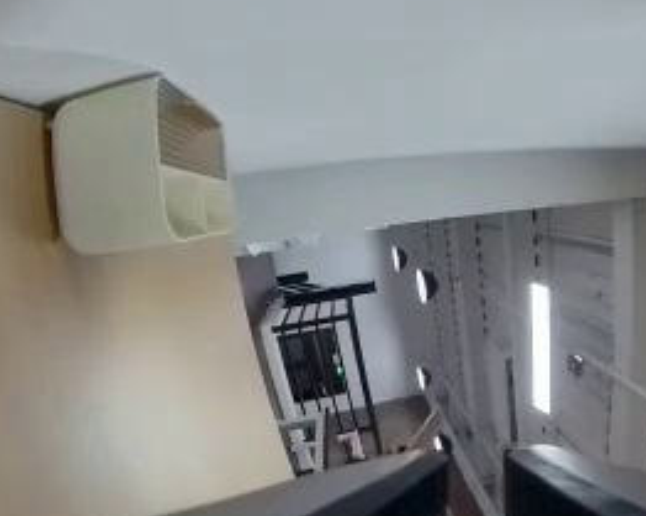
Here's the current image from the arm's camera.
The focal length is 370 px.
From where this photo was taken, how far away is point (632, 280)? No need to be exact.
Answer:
Depth: 1.60 meters.
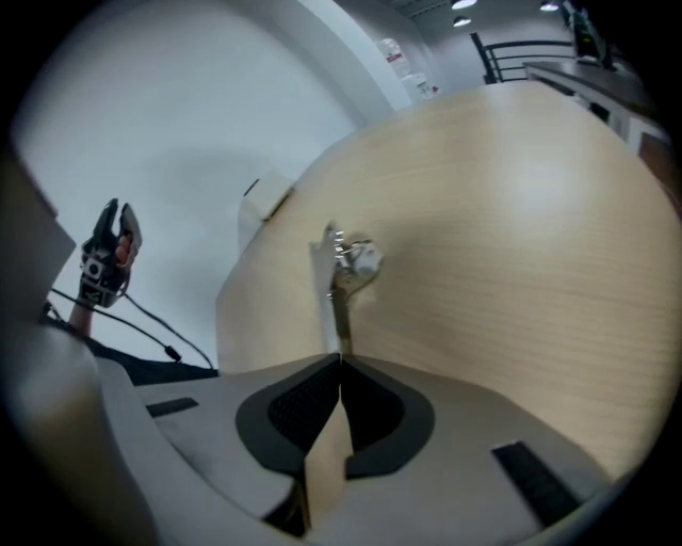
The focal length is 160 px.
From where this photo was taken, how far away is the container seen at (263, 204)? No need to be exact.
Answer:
Depth: 0.58 meters.
